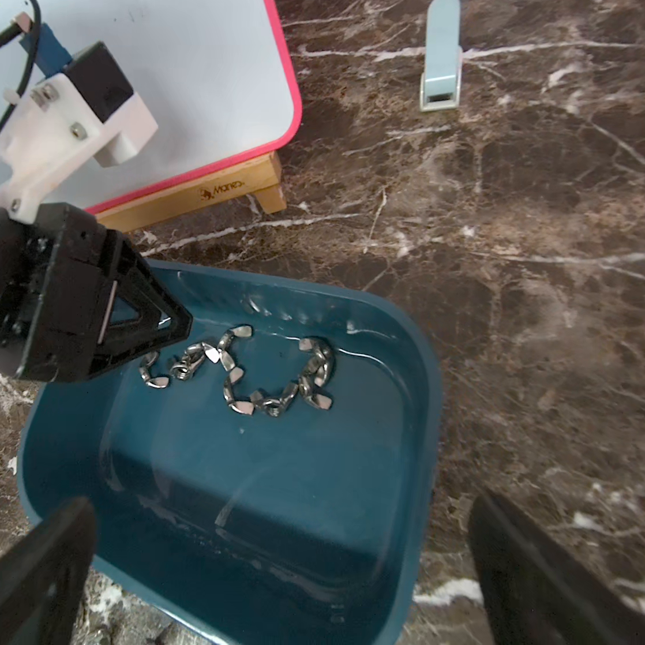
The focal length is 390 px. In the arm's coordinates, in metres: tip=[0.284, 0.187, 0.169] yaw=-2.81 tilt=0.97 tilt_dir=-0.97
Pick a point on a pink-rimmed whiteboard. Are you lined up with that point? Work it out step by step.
Pink-rimmed whiteboard: at (181, 14)
Going straight down, the gripper lands at: (371, 514)
Offset right in the picture ≈ -0.070 m
Offset up in the picture ≈ 0.258 m
Picture right, in the arm's axes = (cos(yaw), sin(yaw)) = (cos(-2.81), sin(-2.81)) = (-0.946, -0.326)
Picture up, in the arm's axes = (-sin(yaw), cos(yaw)) = (0.326, -0.946)
Move = offset right × picture right + offset up × picture up = -0.070 × (-0.946, -0.326) + 0.258 × (0.326, -0.946) = (0.150, -0.221) m
New position = tip + move = (0.284, 0.187) + (0.150, -0.221) = (0.434, -0.034) m
Distance to move = √(0.150² + (-0.221)²) = 0.267 m
Lined up (within 0.02 m)? 0.267 ≥ 0.02, so no
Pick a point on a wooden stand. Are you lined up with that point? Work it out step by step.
Wooden stand: at (250, 177)
Going straight down, the gripper lands at: (371, 514)
Offset right in the picture ≈ -0.057 m
Offset up in the picture ≈ 0.200 m
Picture right, in the arm's axes = (cos(yaw), sin(yaw)) = (cos(-2.81), sin(-2.81)) = (-0.946, -0.326)
Picture up, in the arm's axes = (-sin(yaw), cos(yaw)) = (0.326, -0.946)
Move = offset right × picture right + offset up × picture up = -0.057 × (-0.946, -0.326) + 0.200 × (0.326, -0.946) = (0.119, -0.171) m
New position = tip + move = (0.284, 0.187) + (0.119, -0.171) = (0.403, 0.016) m
Distance to move = √(0.119² + (-0.171)²) = 0.208 m
Lined up (within 0.02 m)? 0.208 ≥ 0.02, so no
